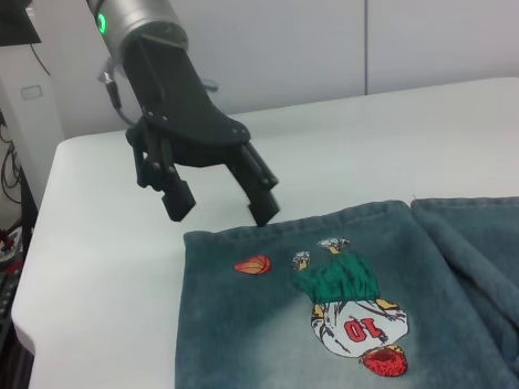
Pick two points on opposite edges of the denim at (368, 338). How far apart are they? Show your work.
Actual span ≈ 19.2 cm
Edges: (177, 338), (496, 338)
Span in the image = 496 − 177 = 319 px
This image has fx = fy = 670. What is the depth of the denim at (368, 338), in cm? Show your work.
Depth = focal length × actual span ÷ span in the image = 670 × 19.2 ÷ 319 = 40.3 cm
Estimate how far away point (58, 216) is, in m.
0.62
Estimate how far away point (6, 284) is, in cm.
85.7
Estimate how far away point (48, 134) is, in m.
1.57
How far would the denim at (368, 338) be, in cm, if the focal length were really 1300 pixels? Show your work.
Depth = focal length × actual span ÷ span in the image = 1300 × 19.2 ÷ 319 = 78.2 cm
